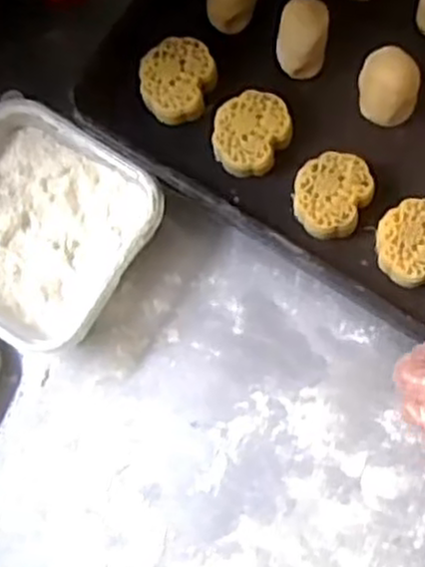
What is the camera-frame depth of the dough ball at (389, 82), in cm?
54.8
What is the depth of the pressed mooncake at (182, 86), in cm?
57.4
